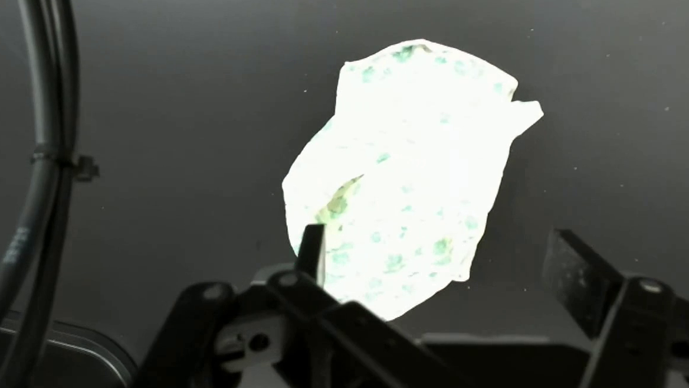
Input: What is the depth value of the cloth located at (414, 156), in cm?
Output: Approximately 31.8 cm.
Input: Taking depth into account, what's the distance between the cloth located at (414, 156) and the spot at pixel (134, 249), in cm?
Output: My estimate is 30.1 cm.
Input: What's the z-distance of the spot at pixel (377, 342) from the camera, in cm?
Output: Roughly 8.6 cm.
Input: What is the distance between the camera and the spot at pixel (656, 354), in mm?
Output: The spot at pixel (656, 354) sits about 82 mm away.
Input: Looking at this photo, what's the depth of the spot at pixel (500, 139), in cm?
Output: About 30.5 cm.
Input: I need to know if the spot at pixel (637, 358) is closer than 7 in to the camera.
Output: yep
